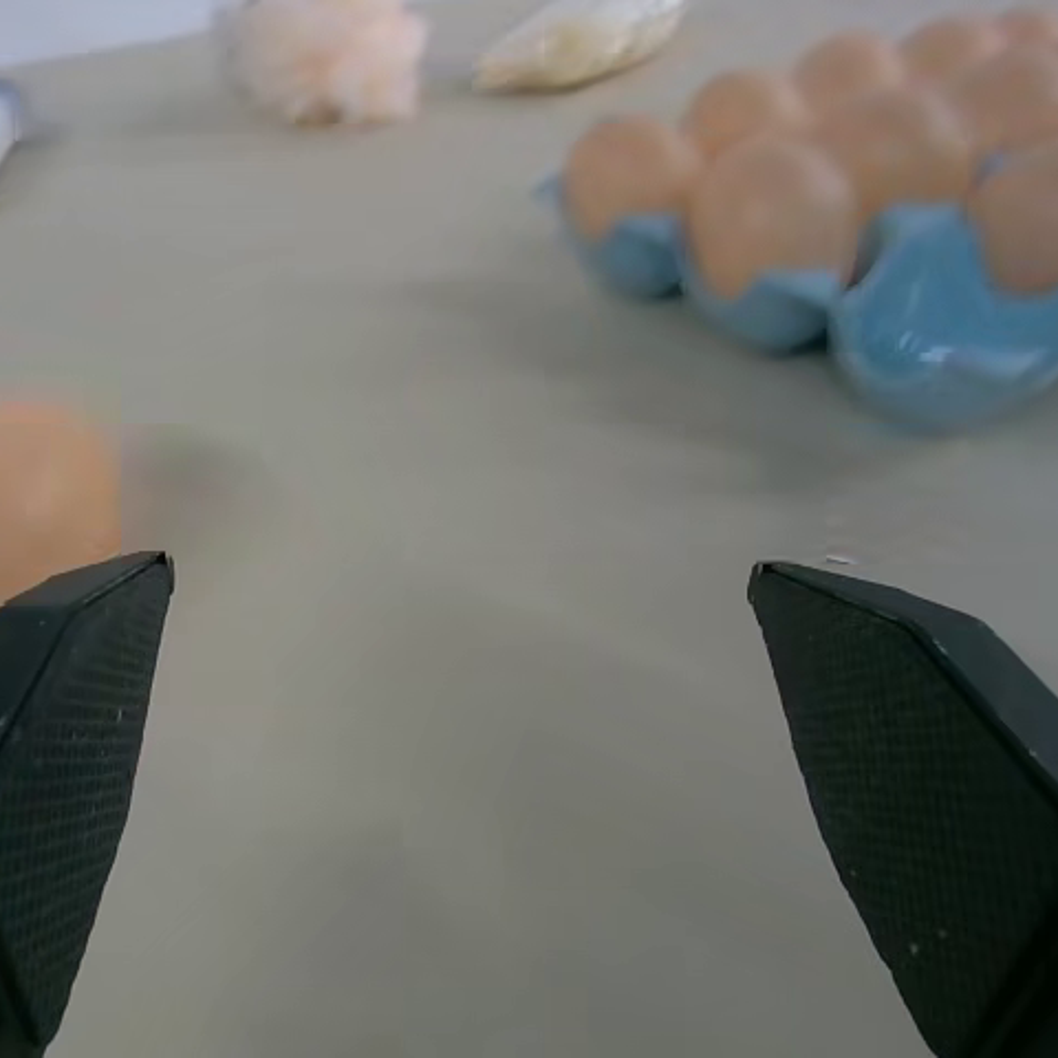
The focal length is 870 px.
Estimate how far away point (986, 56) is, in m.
0.260
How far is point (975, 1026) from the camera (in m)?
0.064
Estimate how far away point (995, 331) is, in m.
0.188
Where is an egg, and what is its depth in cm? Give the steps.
Location: (772, 208)
Edges: (689, 224), (857, 201)
Apparent span = √((857 - 689)² + (224 - 201)²) = 170 px
Real span ≈ 4.3 cm
Distance from the camera = focal length · real span / apparent span = 870 · 4.3 / 170 = 22.0 cm
